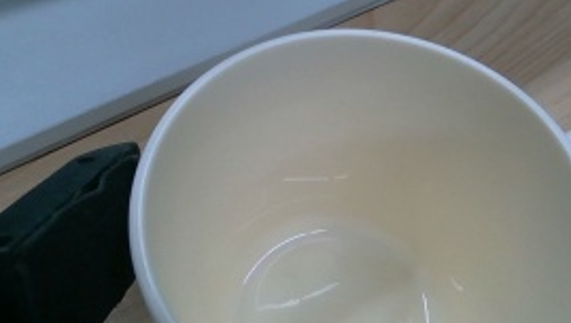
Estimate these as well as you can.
<question>Compare the depth of the cream mug seen at [370, 219] and the spot at [347, 43]; which is closer to the camera?</question>
<answer>the spot at [347, 43]</answer>
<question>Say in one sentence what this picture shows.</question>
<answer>A close-up view looking down into a cream-coloured cup on a wood-grain surface, with a dark gripper finger at the left edge.</answer>
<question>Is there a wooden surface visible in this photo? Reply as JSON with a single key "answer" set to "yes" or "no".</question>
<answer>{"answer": "yes"}</answer>
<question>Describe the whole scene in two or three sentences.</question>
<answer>A pale cup with a cream interior and a lighter rim fills most of the view, seen from above at an angle. It is on a light wood-grain surface, and a flat grey-white object lies behind it at the upper left. A dark gripper finger reaches in from the left, next to the cup's rim.</answer>
<question>Estimate depth: the spot at [115, 290]. Round it.</question>
<answer>3 in</answer>
